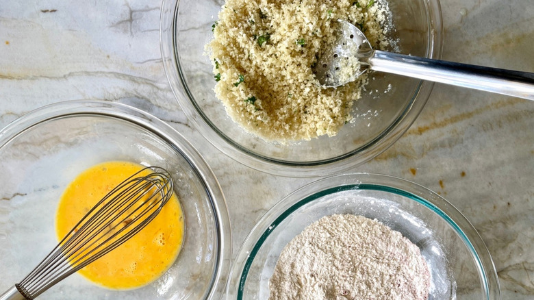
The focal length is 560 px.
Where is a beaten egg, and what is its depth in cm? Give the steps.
Position in the image: (137, 248)
Edge pixels: (76, 178), (162, 274)
Span in pixels = √((162 - 76)² + (274 - 178)²) = 129 px
True span ≈ 10.5 cm
Depth = focal length · true span / span in pixels = 560 · 10.5 / 129 = 45.6 cm
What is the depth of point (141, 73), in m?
0.44
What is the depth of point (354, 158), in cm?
42.4
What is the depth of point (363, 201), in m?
0.43
